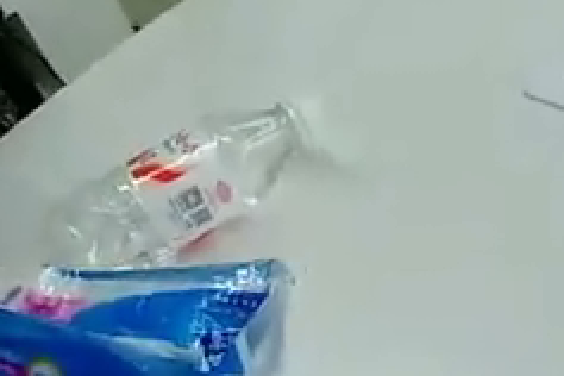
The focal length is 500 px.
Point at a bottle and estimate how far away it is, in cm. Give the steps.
Location: (198, 179)
Endpoints: (156, 145), (207, 231)
Span in pixels = √((207 - 156)² + (231 - 145)²) = 100 px
Physical span ≈ 5.5 cm
Depth = focal length × physical span / span in pixels = 500 × 5.5 / 100 = 27.5 cm
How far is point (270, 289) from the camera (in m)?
0.157
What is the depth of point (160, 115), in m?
0.419
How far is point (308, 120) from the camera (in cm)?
34.0
